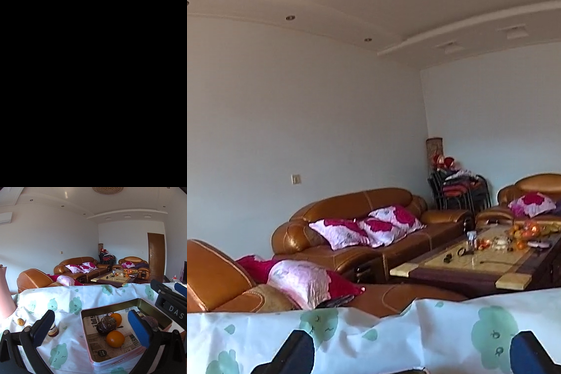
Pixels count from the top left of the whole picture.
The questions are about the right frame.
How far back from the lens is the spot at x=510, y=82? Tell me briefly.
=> Approximately 3.95m.
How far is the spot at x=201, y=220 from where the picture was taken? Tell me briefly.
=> Looks like 2.21m.
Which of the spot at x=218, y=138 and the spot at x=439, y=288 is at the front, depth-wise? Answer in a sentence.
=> It's the spot at x=439, y=288.
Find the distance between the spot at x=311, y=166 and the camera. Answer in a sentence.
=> It's about 3.13m away.
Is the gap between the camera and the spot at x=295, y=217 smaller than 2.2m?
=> No
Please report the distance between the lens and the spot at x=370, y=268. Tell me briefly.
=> Around 2.19m.
